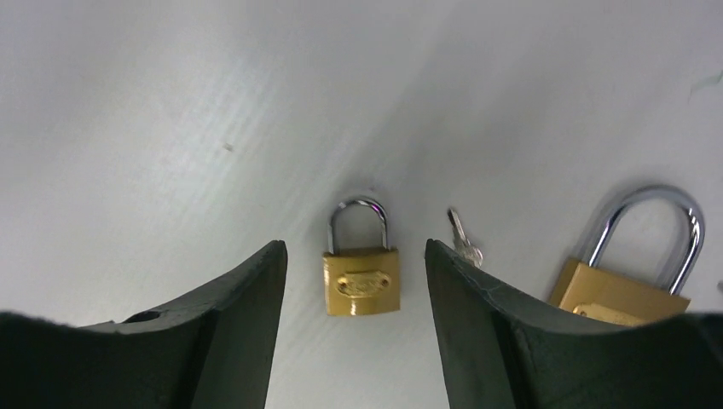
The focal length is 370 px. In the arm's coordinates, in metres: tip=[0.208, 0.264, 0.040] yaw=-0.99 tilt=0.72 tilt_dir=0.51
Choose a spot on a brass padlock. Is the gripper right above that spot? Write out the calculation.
Brass padlock: at (360, 268)
Where the gripper would land: (352, 228)
Offset right in the image ≈ 0.004 m
Offset up in the image ≈ -0.018 m
Image right, in the arm's axes = (cos(yaw), sin(yaw)) = (cos(-0.99), sin(-0.99)) = (0.549, -0.836)
Image up, in the arm's axes = (-sin(yaw), cos(yaw)) = (0.836, 0.549)
Move = offset right × image right + offset up × image up = 0.004 × (0.549, -0.836) + (-0.018) × (0.836, 0.549) = (-0.013, -0.013) m
Target = tip + move = (0.208, 0.264) + (-0.013, -0.013) = (0.195, 0.251) m
Length of the move = √((-0.013)² + (-0.013)²) = 0.018 m
Lined up (within 0.02 m)? 0.018 < 0.02, so yes
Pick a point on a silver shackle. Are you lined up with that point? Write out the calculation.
Silver shackle: at (663, 192)
Where the gripper would land: (352, 228)
Offset right in the image ≈ 0.158 m
Offset up in the image ≈ 0.017 m
Image right, in the arm's axes = (cos(yaw), sin(yaw)) = (cos(-0.99), sin(-0.99)) = (0.549, -0.836)
Image up, in the arm's axes = (-sin(yaw), cos(yaw)) = (0.836, 0.549)
Move = offset right × image right + offset up × image up = 0.158 × (0.549, -0.836) + 0.017 × (0.836, 0.549) = (0.101, -0.123) m
Target = tip + move = (0.208, 0.264) + (0.101, -0.123) = (0.309, 0.141) m
Length of the move = √(0.101² + (-0.123)²) = 0.159 m
Lined up (within 0.02 m)? 0.159 ≥ 0.02, so no
